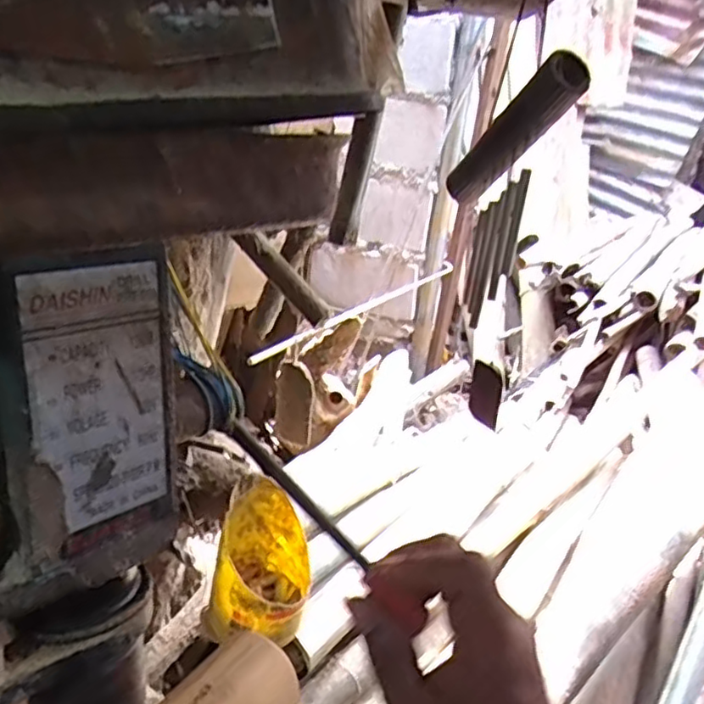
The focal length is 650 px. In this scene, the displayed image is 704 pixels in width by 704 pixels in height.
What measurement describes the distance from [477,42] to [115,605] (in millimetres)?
1825

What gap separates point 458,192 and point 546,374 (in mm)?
1341

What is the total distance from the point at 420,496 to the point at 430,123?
1.11 m

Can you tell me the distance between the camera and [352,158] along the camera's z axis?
2.266ft

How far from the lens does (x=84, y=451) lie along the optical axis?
191 mm

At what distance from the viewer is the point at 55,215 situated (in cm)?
13.2

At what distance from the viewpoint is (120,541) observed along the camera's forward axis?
20.8 centimetres

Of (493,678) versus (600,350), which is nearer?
(493,678)

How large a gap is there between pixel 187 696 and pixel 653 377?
5.846 ft

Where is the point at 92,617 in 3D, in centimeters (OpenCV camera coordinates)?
(-9.0, 9.2, 22.5)

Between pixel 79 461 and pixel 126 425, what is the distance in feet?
0.06

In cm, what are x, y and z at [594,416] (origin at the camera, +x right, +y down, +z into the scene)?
(69.1, 18.3, 184.7)

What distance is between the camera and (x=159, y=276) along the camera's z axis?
196mm

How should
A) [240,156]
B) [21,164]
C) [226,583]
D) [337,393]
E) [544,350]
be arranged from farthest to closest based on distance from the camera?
[544,350]
[337,393]
[226,583]
[240,156]
[21,164]

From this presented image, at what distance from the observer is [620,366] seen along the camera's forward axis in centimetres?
192.9

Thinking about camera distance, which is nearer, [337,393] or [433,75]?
[337,393]

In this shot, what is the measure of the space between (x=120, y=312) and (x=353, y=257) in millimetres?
1956

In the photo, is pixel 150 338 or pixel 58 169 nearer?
pixel 58 169

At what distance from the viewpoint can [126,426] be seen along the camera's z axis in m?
0.20

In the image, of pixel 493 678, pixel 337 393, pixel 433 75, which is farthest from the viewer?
pixel 433 75

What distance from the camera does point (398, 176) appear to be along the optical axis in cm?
199.4

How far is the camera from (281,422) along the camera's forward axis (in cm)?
80.8

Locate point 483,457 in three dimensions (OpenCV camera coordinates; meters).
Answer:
(0.312, 0.250, 1.529)
